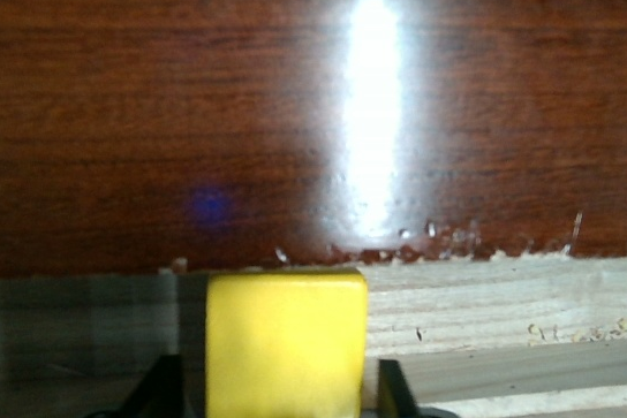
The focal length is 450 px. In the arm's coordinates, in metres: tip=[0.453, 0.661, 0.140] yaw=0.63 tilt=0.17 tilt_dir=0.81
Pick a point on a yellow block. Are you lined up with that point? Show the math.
Yellow block: pixel (284, 331)
Where the gripper would land: (282, 379)
Gap right in the picture ≈ -0.001 m
Gap up in the picture ≈ 0.027 m
Picture right, in the arm's axes = (cos(yaw), sin(yaw)) = (cos(0.63), sin(0.63)) = (0.808, 0.589)
Picture up, in the arm's axes = (-sin(yaw), cos(yaw)) = (-0.589, 0.808)
Move = gap right · picture right + gap up · picture up = -0.001 · (0.808, 0.589) + 0.027 · (-0.589, 0.808) = (-0.017, 0.021) m
New position = tip + move = (0.453, 0.661) + (-0.017, 0.021) = (0.436, 0.682) m
Length of the move = √((-0.017)² + 0.021²) = 0.027 m
Lined up (within 0.02 m)? 0.027 ≥ 0.02, so no
